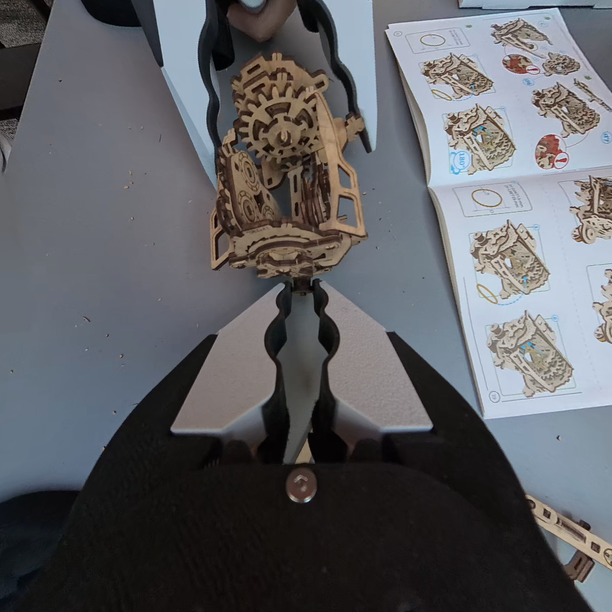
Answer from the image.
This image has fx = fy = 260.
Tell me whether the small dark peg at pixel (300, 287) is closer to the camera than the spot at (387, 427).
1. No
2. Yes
1.
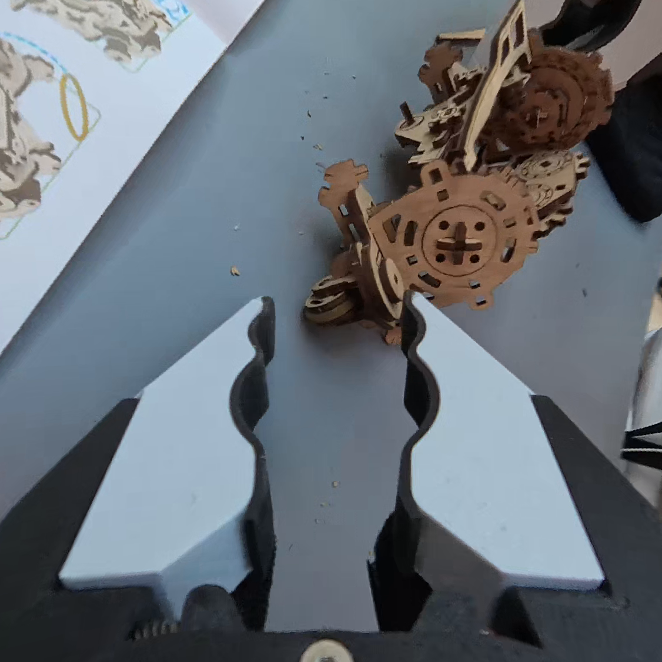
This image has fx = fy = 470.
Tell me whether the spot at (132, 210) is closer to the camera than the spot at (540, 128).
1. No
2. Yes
2.
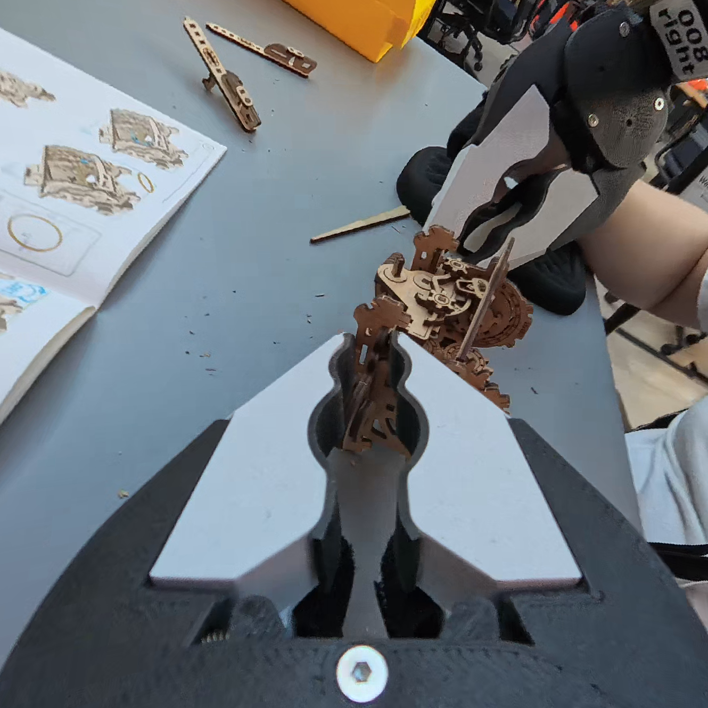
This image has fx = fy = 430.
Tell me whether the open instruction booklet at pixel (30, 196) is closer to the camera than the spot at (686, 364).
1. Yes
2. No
1.
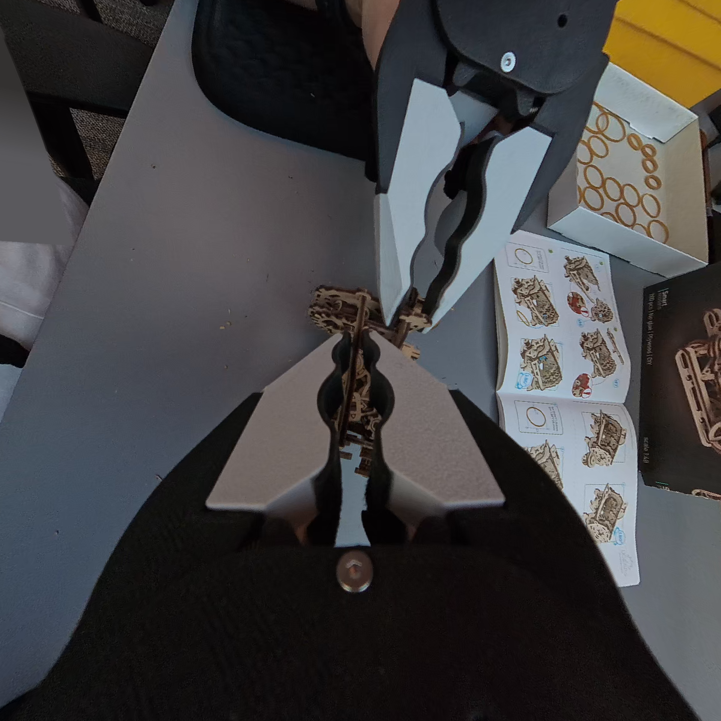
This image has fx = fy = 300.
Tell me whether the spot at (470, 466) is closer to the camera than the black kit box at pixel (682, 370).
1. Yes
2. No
1.
